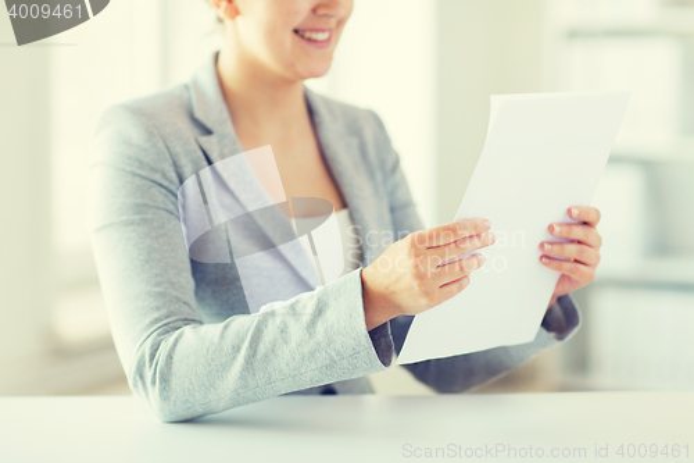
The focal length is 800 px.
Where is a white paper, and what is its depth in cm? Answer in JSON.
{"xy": [519, 216], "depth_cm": 79.9}
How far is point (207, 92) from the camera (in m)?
0.93
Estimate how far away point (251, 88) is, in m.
0.93
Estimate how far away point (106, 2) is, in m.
0.82
